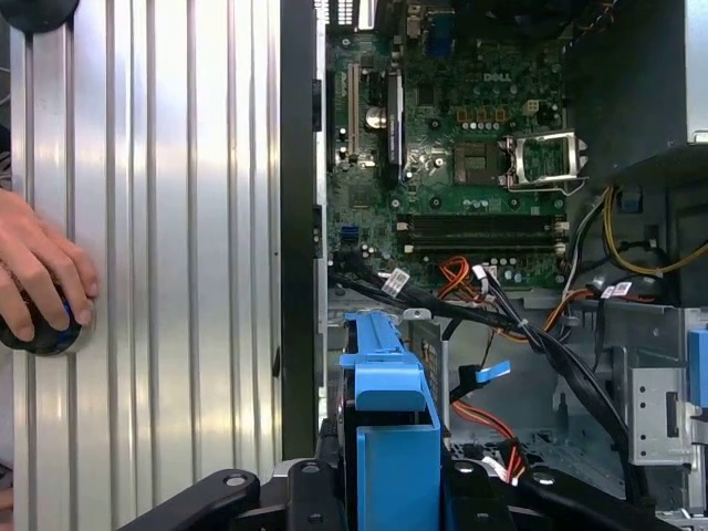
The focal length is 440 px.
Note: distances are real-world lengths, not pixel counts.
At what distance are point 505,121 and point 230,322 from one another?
33.0cm

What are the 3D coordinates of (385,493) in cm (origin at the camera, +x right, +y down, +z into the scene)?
(0.8, 5.5, 10.8)

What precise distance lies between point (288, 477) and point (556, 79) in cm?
44.7

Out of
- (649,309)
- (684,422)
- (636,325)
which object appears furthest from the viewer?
(636,325)

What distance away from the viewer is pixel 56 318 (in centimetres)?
37.9

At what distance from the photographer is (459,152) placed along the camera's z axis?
416mm

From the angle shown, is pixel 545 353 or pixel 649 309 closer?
pixel 649 309

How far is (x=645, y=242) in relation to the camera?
0.427 meters

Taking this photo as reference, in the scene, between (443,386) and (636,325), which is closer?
(443,386)

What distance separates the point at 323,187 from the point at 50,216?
32.0 centimetres

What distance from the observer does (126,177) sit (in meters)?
0.427

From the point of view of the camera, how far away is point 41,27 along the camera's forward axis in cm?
43.0

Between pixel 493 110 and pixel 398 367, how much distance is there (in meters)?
0.369

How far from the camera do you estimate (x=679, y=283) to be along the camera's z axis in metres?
0.405

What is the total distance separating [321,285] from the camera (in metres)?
0.261

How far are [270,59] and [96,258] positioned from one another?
0.859 ft

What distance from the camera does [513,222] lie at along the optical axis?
1.345ft

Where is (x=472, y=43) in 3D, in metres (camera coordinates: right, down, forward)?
(0.117, -0.218, 0.419)

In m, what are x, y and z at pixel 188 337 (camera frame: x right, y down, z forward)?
(-0.159, 0.066, 0.428)

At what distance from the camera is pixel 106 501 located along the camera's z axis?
1.382 ft

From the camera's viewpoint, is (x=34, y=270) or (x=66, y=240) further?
(x=66, y=240)

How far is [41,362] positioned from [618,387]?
0.550 m

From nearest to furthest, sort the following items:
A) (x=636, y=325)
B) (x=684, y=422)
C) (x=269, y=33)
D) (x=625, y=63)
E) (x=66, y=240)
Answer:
(x=684, y=422) < (x=636, y=325) < (x=625, y=63) < (x=66, y=240) < (x=269, y=33)
